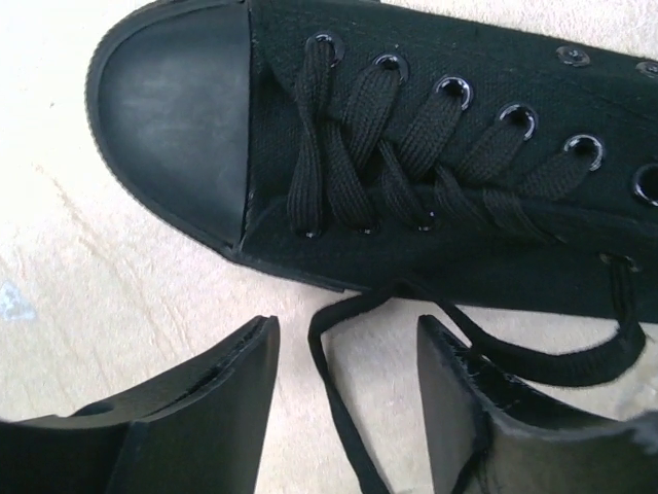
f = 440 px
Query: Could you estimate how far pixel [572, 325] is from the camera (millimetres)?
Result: 159 millimetres
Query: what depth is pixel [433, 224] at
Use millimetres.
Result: 112 millimetres
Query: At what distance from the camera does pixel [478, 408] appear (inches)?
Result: 2.8 inches
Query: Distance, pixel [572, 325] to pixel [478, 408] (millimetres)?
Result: 111 millimetres
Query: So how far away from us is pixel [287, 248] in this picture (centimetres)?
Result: 12.9 centimetres
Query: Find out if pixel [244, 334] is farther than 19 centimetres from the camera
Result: no
